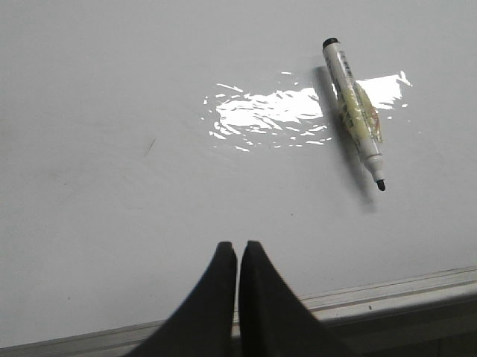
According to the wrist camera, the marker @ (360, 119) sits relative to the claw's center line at 0.7 cm up.
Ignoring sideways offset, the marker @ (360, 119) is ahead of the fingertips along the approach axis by 16.9 cm.
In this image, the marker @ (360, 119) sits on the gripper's right.
